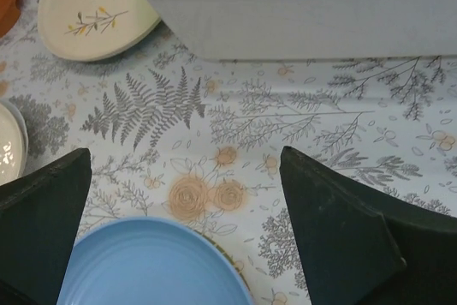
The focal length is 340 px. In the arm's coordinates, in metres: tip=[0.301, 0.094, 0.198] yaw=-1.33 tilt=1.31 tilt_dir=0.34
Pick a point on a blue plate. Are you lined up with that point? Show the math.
Blue plate: pixel (139, 265)
Where the gripper would land if lowered vertically: (254, 210)
Offset right in the image ≈ -0.099 m
Offset up in the image ≈ -0.046 m
Image right, in the arm's axes = (cos(yaw), sin(yaw)) = (cos(-1.33), sin(-1.33)) = (0.238, -0.971)
Image up, in the arm's axes = (-sin(yaw), cos(yaw)) = (0.971, 0.238)
Move = offset right × image right + offset up × image up = -0.099 × (0.238, -0.971) + (-0.046) × (0.971, 0.238) = (-0.068, 0.085) m
Goal = tip + move = (0.301, 0.094) + (-0.068, 0.085) = (0.233, 0.179) m
Distance to move = √((-0.068)² + 0.085²) = 0.109 m
Lined up (within 0.02 m)? 0.109 ≥ 0.02, so no
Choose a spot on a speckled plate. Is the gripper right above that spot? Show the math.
Speckled plate: pixel (91, 18)
Where the gripper would land if lowered vertically: (254, 210)
Offset right in the image ≈ -0.182 m
Offset up in the image ≈ 0.239 m
Image right, in the arm's axes = (cos(yaw), sin(yaw)) = (cos(-1.33), sin(-1.33)) = (0.238, -0.971)
Image up, in the arm's axes = (-sin(yaw), cos(yaw)) = (0.971, 0.238)
Move = offset right × image right + offset up × image up = -0.182 × (0.238, -0.971) + 0.239 × (0.971, 0.238) = (0.189, 0.234) m
Goal = tip + move = (0.301, 0.094) + (0.189, 0.234) = (0.490, 0.328) m
Distance to move = √(0.189² + 0.234²) = 0.301 m
Lined up (within 0.02 m)? 0.301 ≥ 0.02, so no
